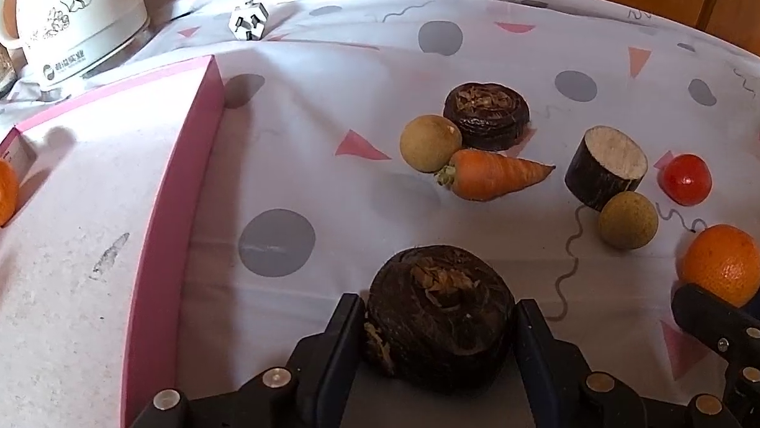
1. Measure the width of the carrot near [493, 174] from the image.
Roughly 0.7 in.
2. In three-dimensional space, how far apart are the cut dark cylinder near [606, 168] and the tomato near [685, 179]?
Around 2.4 in, point to point.
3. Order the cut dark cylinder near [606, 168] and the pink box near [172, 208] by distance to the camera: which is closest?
The pink box sits closer.
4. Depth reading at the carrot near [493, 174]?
Around 6.1 in.
